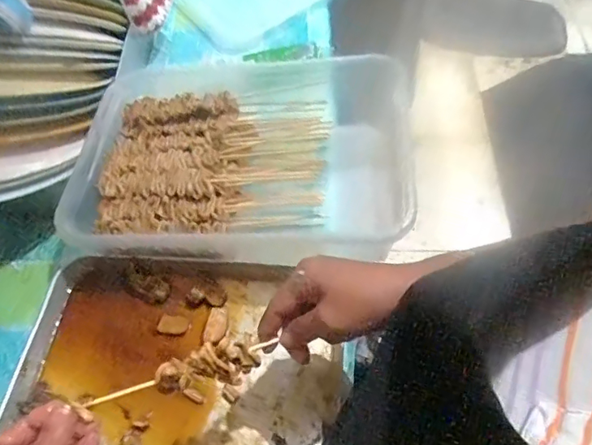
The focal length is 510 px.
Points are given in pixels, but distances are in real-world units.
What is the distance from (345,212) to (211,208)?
15.5 centimetres

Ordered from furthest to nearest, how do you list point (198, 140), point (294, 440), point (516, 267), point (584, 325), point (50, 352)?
1. point (198, 140)
2. point (50, 352)
3. point (294, 440)
4. point (516, 267)
5. point (584, 325)

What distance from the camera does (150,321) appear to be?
1.703 ft

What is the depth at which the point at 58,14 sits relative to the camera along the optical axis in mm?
592

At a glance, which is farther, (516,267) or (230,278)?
(230,278)

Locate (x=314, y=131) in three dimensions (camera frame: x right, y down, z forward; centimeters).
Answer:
(2.3, -11.1, 62.0)

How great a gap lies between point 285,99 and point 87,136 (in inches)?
9.15

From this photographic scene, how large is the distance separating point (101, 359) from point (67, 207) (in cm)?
15.9

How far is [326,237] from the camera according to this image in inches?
21.92

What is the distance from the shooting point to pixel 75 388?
0.482 meters

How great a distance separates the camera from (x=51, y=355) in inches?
19.43

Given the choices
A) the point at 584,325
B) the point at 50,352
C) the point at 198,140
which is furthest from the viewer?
the point at 198,140

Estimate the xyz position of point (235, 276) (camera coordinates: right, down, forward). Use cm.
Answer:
(-6.5, 5.7, 54.3)

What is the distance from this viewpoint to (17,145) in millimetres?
545

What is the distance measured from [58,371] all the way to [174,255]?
0.504 feet

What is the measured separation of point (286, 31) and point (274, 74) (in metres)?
0.179

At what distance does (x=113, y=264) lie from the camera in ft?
1.743

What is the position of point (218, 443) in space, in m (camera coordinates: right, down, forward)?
(-0.067, 0.194, 0.447)

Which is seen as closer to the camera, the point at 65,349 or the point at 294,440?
the point at 294,440

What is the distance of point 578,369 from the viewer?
0.198m

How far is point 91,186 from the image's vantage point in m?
0.551

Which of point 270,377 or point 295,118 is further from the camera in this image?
point 295,118

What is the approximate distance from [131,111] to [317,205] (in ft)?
0.816
